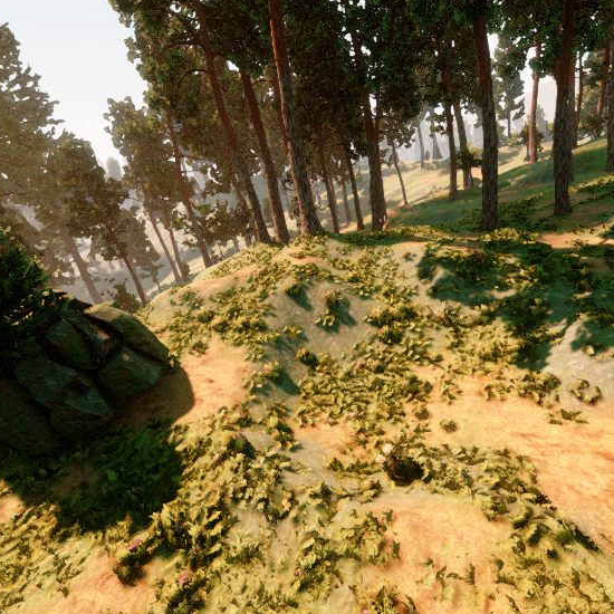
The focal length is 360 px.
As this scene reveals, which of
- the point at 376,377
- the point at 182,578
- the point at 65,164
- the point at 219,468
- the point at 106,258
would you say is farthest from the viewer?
the point at 65,164

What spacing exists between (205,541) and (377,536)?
3.18m

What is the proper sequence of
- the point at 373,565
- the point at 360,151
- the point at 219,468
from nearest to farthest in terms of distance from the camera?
the point at 373,565 → the point at 219,468 → the point at 360,151

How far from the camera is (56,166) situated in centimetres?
6400

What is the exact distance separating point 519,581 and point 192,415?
804 centimetres

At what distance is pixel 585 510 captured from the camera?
236 inches

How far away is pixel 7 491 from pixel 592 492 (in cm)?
1226

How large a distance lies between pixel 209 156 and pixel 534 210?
40.4 metres

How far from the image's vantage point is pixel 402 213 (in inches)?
1767

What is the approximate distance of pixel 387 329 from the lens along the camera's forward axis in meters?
12.4

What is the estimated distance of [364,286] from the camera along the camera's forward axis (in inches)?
575

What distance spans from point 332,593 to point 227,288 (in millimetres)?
12022

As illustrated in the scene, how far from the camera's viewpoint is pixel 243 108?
142ft

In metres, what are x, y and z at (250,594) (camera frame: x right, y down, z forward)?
(-0.88, 4.52, 5.90)

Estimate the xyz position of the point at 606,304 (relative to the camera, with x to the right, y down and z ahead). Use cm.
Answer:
(823, -10, 967)

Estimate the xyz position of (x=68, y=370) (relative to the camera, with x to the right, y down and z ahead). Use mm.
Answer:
(-6090, 1586, 9338)

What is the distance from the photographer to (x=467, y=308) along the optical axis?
41.6 feet

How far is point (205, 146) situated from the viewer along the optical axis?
4651cm

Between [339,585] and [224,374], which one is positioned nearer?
[339,585]

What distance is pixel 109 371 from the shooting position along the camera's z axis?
9983 millimetres

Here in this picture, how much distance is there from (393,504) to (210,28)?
111 feet

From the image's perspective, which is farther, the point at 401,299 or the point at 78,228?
the point at 78,228

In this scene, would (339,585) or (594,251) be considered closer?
(339,585)
